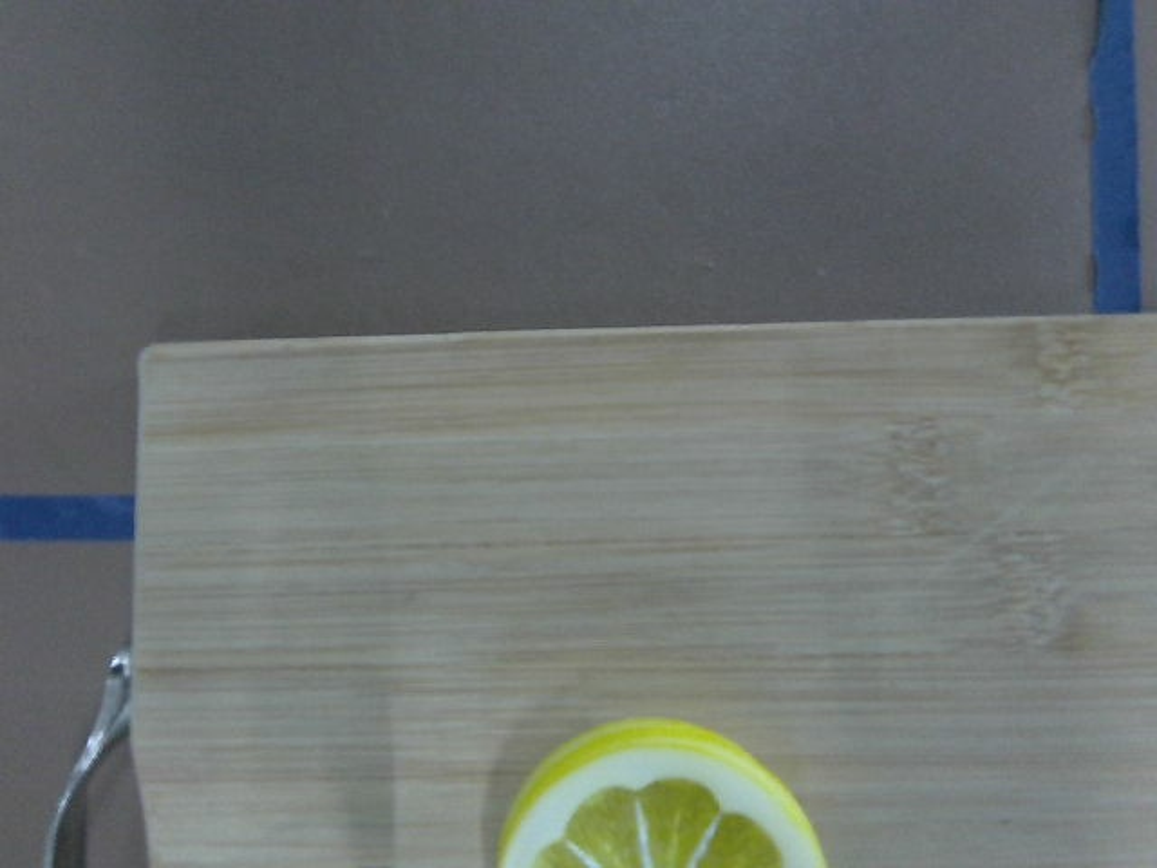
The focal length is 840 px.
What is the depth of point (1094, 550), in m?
0.169
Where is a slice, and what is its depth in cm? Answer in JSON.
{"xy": [640, 794], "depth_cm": 15.3}
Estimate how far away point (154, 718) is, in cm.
17.3
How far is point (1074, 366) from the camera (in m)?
0.171
